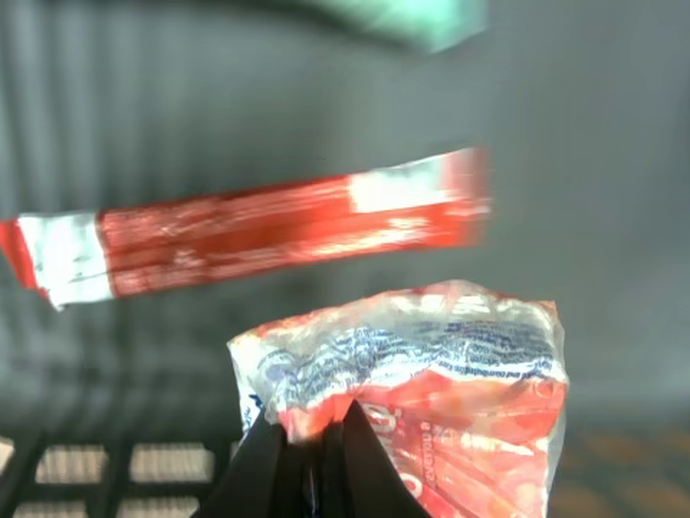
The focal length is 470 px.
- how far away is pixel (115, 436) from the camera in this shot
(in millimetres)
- 162 mm
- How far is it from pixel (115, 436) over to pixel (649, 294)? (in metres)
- 0.214 m
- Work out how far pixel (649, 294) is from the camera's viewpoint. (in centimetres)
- 19.6 cm
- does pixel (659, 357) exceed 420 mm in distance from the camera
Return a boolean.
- false
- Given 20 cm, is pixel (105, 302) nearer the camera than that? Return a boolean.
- true
